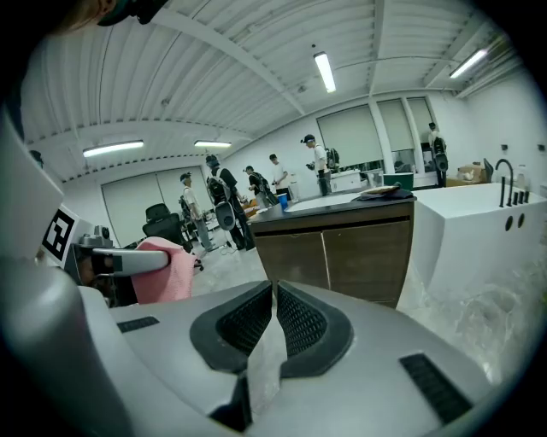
point (236, 141) camera range	4.04 meters
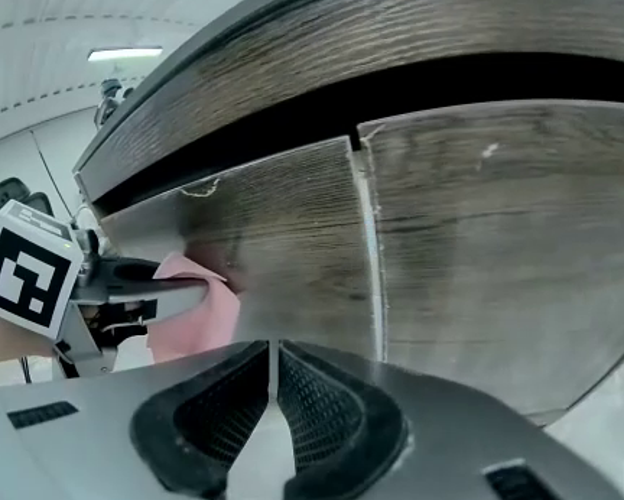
point (436, 305) camera range	0.18 meters
